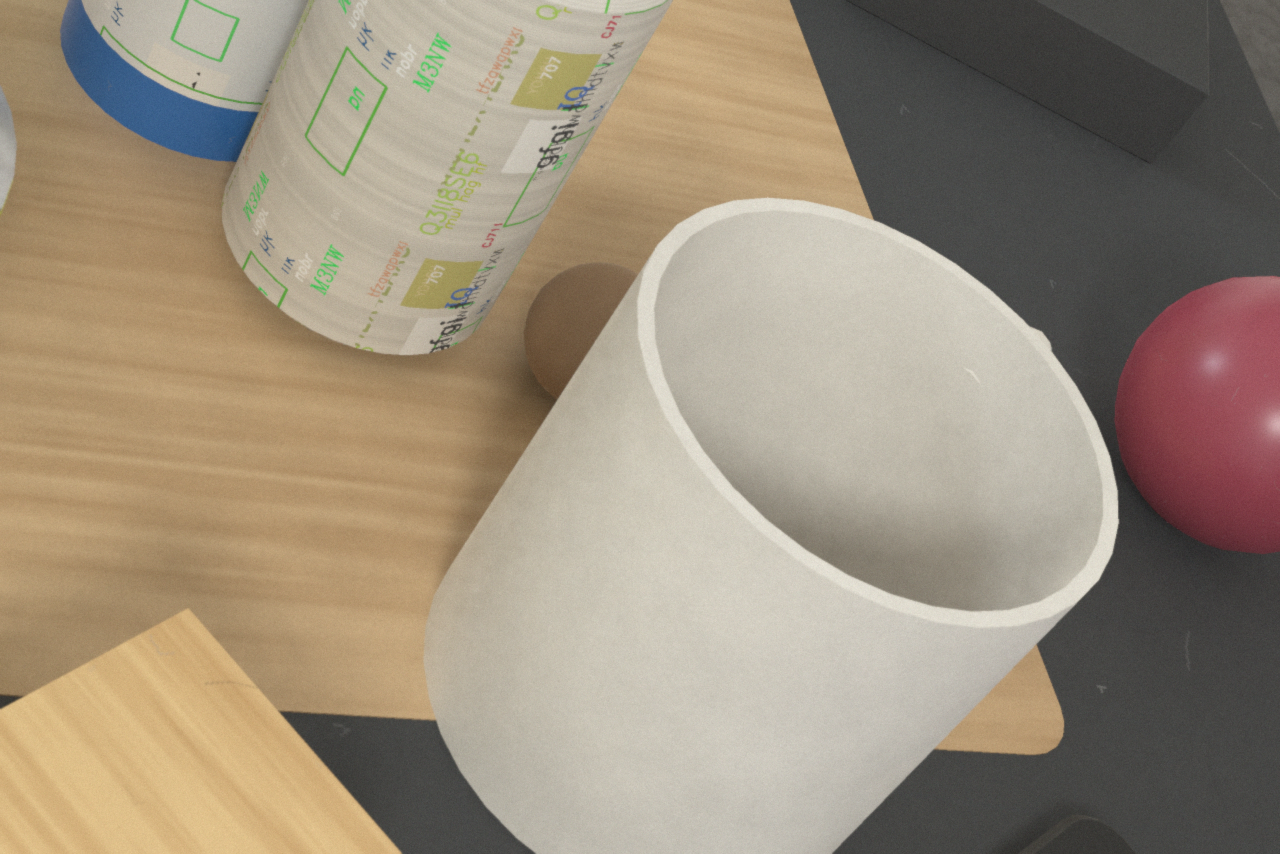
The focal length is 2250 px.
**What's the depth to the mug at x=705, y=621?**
Approx. 35 centimetres

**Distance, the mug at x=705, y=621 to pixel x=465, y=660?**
Approx. 6 centimetres

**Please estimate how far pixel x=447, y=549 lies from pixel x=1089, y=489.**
Approx. 12 centimetres

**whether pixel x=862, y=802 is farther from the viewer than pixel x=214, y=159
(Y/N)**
N

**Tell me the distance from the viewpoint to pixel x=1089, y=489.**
Approx. 39 centimetres

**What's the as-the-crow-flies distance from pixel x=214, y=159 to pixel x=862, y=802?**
Approx. 20 centimetres

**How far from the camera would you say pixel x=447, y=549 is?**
Approx. 43 centimetres

